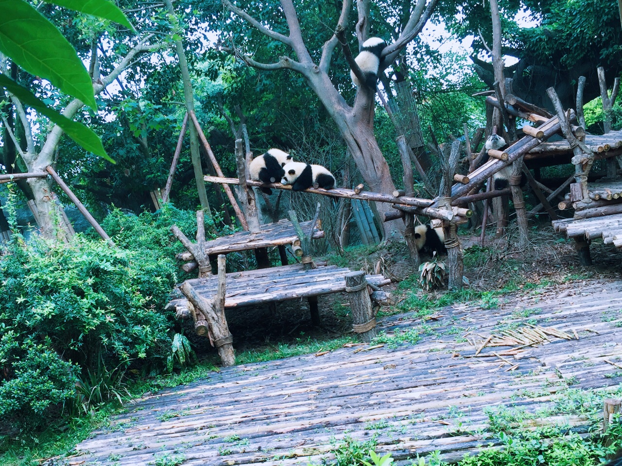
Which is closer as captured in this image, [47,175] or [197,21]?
[47,175]

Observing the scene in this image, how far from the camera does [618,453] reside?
153cm

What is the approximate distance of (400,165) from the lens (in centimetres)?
1257

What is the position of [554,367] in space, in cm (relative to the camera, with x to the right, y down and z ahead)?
(181, 100, 373)

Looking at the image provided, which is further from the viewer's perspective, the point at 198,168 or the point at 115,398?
the point at 198,168

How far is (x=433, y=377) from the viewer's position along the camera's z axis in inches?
158

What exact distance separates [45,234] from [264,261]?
3.86 metres

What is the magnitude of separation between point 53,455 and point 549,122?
7.82m

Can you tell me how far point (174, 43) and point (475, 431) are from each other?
9.49 metres

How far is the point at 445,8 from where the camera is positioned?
12.6m

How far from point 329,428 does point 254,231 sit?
5357 millimetres

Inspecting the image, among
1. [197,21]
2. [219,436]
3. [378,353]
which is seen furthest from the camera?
[197,21]

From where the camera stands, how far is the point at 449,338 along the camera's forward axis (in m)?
5.09

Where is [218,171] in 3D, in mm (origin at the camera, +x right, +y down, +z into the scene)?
(-1663, -1100, 9008)

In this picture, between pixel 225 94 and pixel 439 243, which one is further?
pixel 225 94

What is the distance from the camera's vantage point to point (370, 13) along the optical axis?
11.8 metres

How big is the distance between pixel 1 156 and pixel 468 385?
12.6 metres

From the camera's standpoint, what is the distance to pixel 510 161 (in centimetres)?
751

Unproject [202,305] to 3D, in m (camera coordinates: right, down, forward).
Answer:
(-1.24, 0.83, 5.73)

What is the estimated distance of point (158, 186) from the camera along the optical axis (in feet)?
41.8

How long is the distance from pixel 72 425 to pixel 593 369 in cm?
452

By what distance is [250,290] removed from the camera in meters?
6.77

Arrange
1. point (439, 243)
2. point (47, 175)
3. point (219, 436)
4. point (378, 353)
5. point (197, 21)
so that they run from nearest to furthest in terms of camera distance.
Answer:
point (219, 436), point (378, 353), point (47, 175), point (439, 243), point (197, 21)
